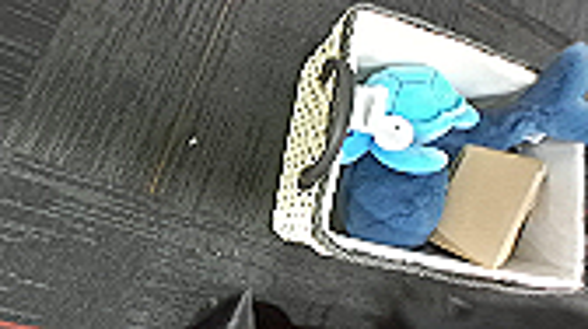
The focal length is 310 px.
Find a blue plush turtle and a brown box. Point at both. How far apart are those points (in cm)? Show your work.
Blue plush turtle: at (404, 113), depth: about 39.9 cm
Brown box: at (484, 204), depth: about 38.0 cm
Difference in the image plane: about 14.6 cm
Depth difference = 39.9 - 38.0 = 1.9 cm
Total distance = sqrt(difference in the image plane^2 + depth difference^2) = sqrt(14.6^2 + 1.9^2) = 14.7 cm
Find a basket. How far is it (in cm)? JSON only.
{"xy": [302, 141], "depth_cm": 43.0}
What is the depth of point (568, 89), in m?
0.404
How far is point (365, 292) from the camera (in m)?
0.515
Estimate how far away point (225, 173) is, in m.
0.469
